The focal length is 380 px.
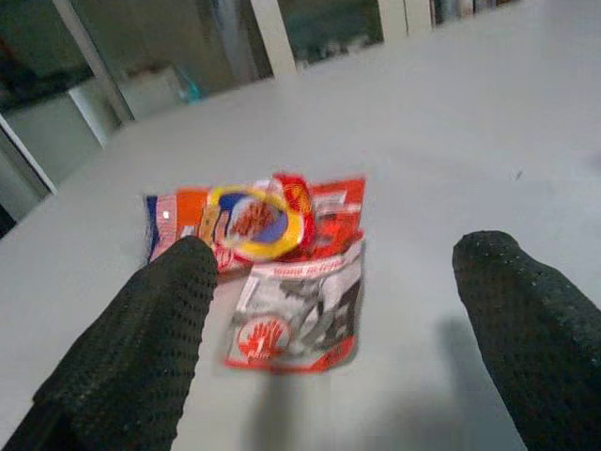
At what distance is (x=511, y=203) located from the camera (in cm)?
21.1

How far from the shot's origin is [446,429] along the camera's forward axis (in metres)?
0.13

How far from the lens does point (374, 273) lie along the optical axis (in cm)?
19.9

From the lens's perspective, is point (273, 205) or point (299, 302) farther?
point (273, 205)

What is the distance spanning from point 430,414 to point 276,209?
153 millimetres

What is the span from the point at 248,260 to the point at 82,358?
0.506 ft

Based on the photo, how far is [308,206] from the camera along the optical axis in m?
0.24

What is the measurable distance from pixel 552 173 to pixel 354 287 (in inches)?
5.60

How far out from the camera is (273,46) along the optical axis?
93.3cm

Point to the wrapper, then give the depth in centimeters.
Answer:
[283, 272], 21.6 centimeters

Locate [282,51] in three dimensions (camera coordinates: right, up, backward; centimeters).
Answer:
(-4.6, 43.3, -94.1)

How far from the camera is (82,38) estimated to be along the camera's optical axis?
1.22 metres

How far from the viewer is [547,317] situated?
0.208 feet

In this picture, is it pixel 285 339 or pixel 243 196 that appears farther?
pixel 243 196

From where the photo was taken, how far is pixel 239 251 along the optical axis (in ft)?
0.71

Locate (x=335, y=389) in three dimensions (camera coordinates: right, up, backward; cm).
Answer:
(1.4, -6.6, -15.2)

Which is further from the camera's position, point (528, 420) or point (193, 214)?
point (193, 214)

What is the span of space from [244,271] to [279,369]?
76 millimetres
